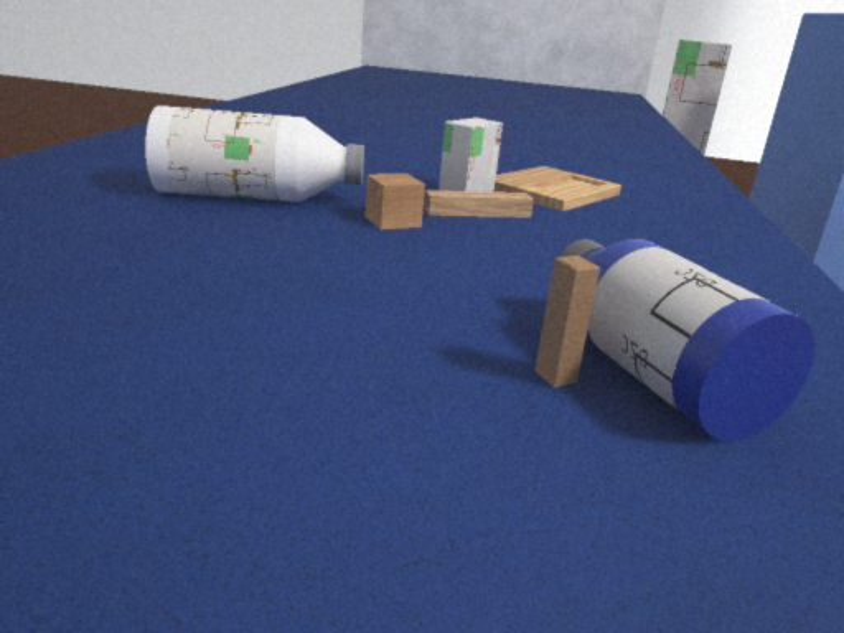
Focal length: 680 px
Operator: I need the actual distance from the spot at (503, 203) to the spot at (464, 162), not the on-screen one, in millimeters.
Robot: 52
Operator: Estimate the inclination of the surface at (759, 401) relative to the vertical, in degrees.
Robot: 0
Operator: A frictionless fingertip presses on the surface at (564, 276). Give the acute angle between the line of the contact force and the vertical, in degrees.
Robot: 89
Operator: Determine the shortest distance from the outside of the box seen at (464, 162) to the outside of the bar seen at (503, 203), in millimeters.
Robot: 17
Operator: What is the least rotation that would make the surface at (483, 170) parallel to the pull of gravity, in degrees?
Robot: 0
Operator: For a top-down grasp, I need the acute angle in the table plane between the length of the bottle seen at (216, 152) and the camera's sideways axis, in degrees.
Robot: 2
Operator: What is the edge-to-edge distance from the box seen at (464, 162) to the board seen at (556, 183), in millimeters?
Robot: 11
